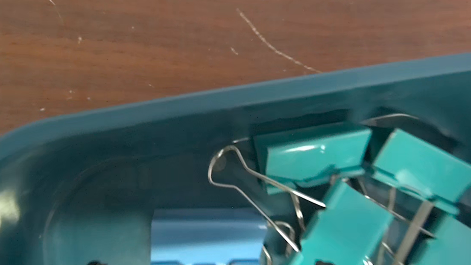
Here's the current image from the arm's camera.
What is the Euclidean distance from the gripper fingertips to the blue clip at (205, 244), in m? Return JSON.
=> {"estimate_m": 0.033}
